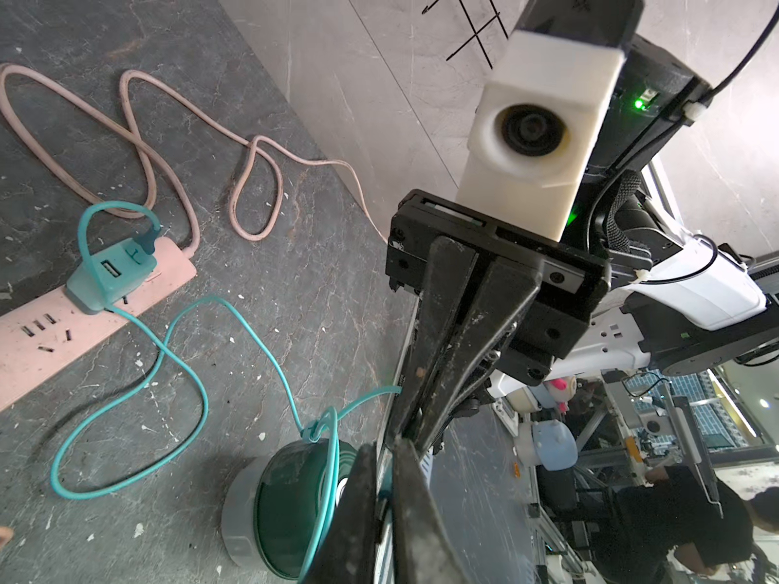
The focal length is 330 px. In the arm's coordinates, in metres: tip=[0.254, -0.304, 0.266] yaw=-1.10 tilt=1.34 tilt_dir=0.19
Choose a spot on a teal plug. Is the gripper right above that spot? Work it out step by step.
Teal plug: at (110, 272)
Where the gripper would land: (99, 541)
Offset right in the picture ~ -0.080 m, after correcting for the viewing angle (in raw pixels, the point is right of the landing spot)
Offset up in the picture ~ 0.124 m
Picture right, in the arm's axes = (cos(yaw), sin(yaw)) = (cos(-1.10), sin(-1.10)) = (0.454, -0.891)
Picture up, in the arm's axes = (-sin(yaw), cos(yaw)) = (0.891, 0.454)
Move = offset right * picture right + offset up * picture up = -0.080 * (0.454, -0.891) + 0.124 * (0.891, 0.454) = (0.074, 0.128) m
Goal = tip + move = (0.254, -0.304) + (0.074, 0.128) = (0.328, -0.176) m
Length of the move = sqrt(0.074**2 + 0.128**2) = 0.148 m
Lined up (within 0.02 m)? 0.148 >= 0.02, so no
